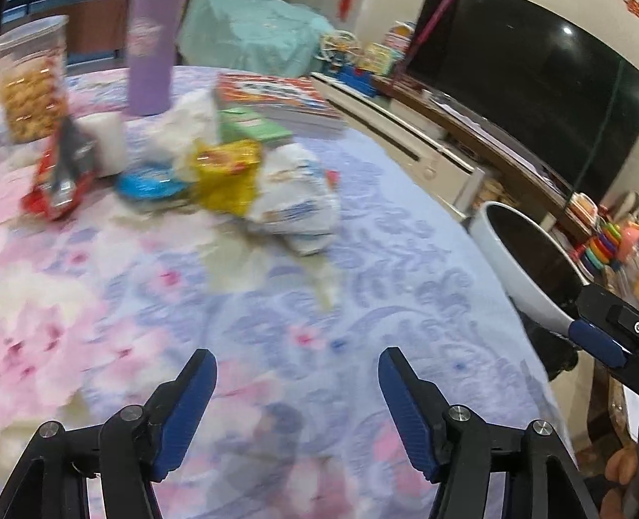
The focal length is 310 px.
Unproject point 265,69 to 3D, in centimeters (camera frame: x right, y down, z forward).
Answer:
(-28.8, -109.5, 150.6)

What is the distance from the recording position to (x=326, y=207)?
0.627 ft

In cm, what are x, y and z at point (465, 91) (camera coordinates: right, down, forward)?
(70.1, -79.3, 118.3)

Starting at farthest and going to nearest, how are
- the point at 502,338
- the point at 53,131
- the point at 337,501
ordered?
1. the point at 53,131
2. the point at 502,338
3. the point at 337,501

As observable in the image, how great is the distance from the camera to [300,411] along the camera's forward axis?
13.4cm

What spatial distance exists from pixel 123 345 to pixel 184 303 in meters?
0.041

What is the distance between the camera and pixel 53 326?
4.56 inches

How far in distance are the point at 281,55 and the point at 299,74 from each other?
18.2cm

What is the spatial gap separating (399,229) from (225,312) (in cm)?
16.5

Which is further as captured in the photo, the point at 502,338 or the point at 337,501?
the point at 502,338

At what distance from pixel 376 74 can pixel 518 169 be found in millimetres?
921

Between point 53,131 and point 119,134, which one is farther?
point 53,131

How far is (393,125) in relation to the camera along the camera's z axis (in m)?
1.346

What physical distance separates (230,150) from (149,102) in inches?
8.38

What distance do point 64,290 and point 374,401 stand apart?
18.5 cm

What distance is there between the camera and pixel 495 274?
25.1 cm

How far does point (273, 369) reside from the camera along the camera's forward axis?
14.6cm

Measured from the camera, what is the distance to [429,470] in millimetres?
62

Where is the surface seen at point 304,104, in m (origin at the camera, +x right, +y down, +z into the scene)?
(-0.017, -0.209, 0.377)

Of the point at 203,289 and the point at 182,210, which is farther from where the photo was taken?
the point at 182,210

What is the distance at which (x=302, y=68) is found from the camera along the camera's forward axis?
1.622 m

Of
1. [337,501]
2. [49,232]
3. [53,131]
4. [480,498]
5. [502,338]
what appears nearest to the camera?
[480,498]

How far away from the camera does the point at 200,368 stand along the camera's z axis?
0.095m
